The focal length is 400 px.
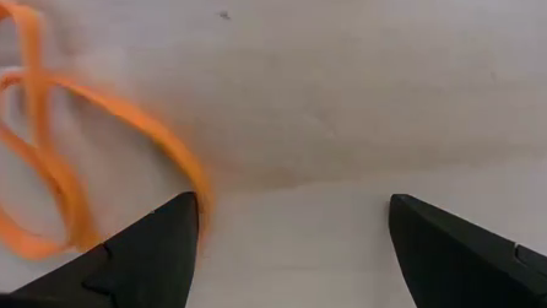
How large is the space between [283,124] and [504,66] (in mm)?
54

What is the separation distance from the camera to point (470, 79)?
0.096m

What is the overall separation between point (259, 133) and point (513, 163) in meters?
0.066

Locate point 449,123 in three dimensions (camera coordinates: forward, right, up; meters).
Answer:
(0.101, 0.044, 0.008)

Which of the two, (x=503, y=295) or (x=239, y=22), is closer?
(x=503, y=295)

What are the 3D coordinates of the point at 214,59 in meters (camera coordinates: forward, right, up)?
(0.096, -0.015, 0.023)

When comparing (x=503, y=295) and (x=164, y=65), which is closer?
(x=503, y=295)

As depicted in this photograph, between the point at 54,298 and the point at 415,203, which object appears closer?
the point at 54,298

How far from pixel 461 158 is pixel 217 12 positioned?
7.2 cm

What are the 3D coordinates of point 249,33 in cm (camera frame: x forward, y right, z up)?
(9.3, -0.6, 2.8)

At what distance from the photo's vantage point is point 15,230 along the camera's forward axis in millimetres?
116

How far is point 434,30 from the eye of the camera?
0.092 m

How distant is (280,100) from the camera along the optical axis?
9.9cm

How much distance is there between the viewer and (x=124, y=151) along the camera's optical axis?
0.106 metres

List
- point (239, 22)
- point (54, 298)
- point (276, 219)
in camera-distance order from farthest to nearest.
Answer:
point (276, 219) > point (239, 22) > point (54, 298)

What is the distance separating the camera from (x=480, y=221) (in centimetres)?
11.2

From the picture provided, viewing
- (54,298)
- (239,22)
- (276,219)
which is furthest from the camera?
(276,219)

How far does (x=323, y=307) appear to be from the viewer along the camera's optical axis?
0.126 meters

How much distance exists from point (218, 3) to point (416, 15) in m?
0.045

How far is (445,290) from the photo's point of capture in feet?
0.262

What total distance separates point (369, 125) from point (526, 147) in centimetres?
4.0

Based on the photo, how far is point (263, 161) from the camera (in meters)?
0.106
